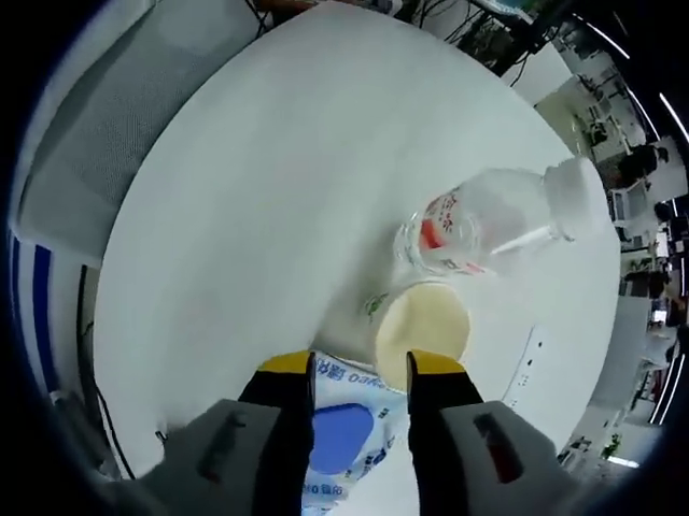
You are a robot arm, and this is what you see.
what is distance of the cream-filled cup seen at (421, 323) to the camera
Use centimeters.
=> Close to 12.9 centimeters.
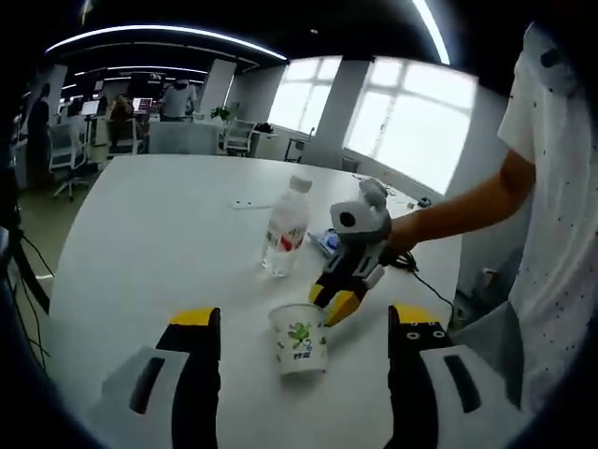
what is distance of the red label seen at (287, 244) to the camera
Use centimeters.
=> Close to 29.9 centimeters.
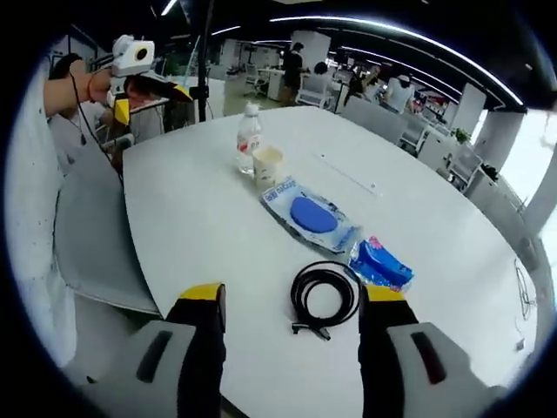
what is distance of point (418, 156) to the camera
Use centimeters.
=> Close to 237.3 centimeters.
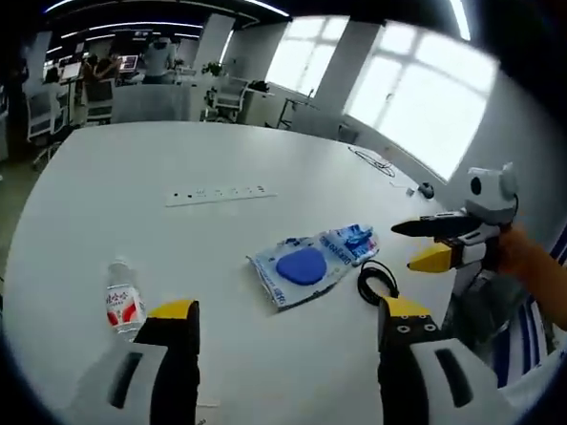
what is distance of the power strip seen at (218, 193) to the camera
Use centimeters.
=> Close to 46.6 centimeters.
